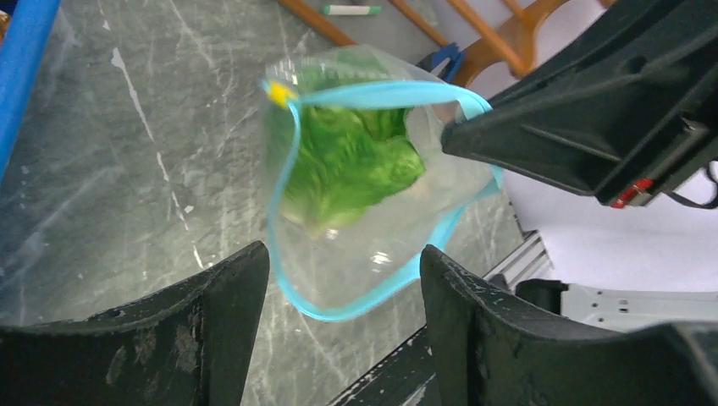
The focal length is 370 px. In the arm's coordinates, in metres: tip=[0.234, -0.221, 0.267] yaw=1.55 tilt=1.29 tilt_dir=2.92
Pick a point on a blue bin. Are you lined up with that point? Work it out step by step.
Blue bin: at (23, 48)
Where the gripper would land if lowered straight down: (192, 294)
Gap right in the picture ≈ -0.143 m
Gap up in the picture ≈ 0.122 m
Picture right, in the arm's axes = (cos(yaw), sin(yaw)) = (cos(1.55), sin(1.55)) = (0.021, 1.000)
Picture up, in the arm's axes = (-sin(yaw), cos(yaw)) = (-1.000, 0.021)
Move = gap right · picture right + gap up · picture up = -0.143 · (0.021, 1.000) + 0.122 · (-1.000, 0.021) = (-0.125, -0.140) m
Target = tip + move = (0.234, -0.221) + (-0.125, -0.140) = (0.109, -0.361) m
Length of the move = √((-0.125)² + (-0.140)²) = 0.188 m
Lined up (within 0.02 m)? 0.188 ≥ 0.02, so no
